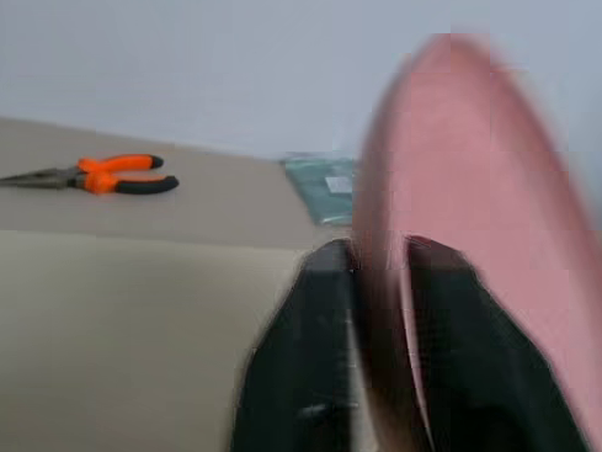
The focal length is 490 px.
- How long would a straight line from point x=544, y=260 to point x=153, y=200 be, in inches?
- I'd say 14.8 inches.
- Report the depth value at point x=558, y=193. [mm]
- Roughly 223 millimeters from the viewpoint.
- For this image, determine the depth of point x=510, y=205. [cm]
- 20.2 centimeters from the camera.
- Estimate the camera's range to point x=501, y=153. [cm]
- Estimated at 20.2 centimeters.
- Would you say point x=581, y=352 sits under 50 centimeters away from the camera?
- yep
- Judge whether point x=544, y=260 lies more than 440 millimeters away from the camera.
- nope
